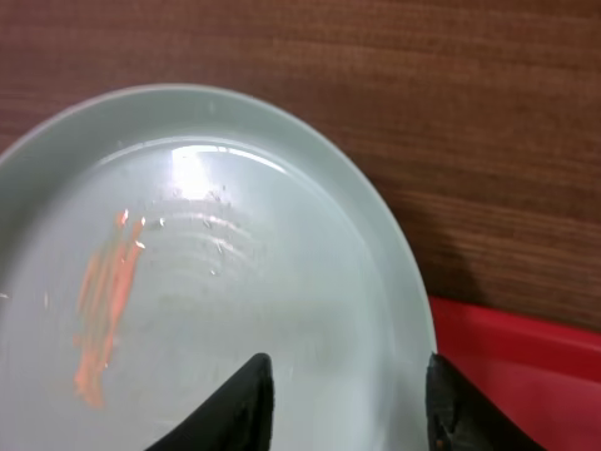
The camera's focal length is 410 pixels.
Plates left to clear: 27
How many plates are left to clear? There are 27 plates left to clear.
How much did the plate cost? Can't tell from the photo
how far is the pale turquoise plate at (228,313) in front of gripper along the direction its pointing about 5.1 centimeters
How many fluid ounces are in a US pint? There are 16 US fluid ounces in a US pint.
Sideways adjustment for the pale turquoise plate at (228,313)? left: 4.5 centimeters
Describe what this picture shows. A pale, shiny plate with orange smears on it sits on a brown wood-grain surface beside something red, with two dark gripper fingers at the bottom edge.
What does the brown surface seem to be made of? Wood, or a wood-look material
